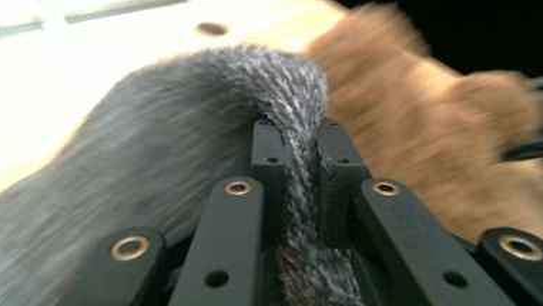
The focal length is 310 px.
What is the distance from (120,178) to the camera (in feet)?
0.382

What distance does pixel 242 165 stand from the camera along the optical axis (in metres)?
0.096

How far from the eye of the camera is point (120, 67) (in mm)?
360

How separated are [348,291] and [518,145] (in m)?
0.234

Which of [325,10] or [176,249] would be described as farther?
[325,10]

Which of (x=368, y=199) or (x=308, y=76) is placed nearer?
(x=368, y=199)

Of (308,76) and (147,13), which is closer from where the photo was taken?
(308,76)

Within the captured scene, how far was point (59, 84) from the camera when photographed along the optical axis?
1.072 ft

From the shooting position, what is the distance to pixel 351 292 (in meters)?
0.087

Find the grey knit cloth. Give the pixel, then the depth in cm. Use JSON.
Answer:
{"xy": [187, 118], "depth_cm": 11.8}

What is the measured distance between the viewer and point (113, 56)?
1.222 feet

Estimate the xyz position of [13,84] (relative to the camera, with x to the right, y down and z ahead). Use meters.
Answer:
(-0.267, -0.071, 0.317)

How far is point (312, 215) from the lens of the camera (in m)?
0.093

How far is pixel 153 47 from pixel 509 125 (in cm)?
38.7

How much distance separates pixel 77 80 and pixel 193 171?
0.299 metres

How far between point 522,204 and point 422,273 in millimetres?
347

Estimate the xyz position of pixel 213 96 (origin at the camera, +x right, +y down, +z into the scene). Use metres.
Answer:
(-0.022, -0.022, 0.117)

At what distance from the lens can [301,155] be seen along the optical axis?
9.8 cm
